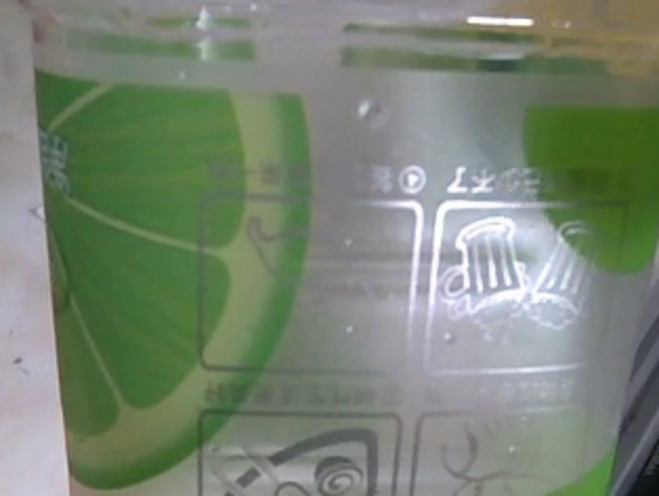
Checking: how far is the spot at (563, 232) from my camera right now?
6.1 centimetres
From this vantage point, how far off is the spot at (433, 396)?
6.2 centimetres
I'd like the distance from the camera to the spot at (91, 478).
6.8 centimetres
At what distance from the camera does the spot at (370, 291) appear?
5.9 centimetres
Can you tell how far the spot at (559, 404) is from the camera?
6.5 centimetres
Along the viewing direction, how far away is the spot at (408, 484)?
6.3 centimetres
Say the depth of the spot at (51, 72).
6.1 centimetres
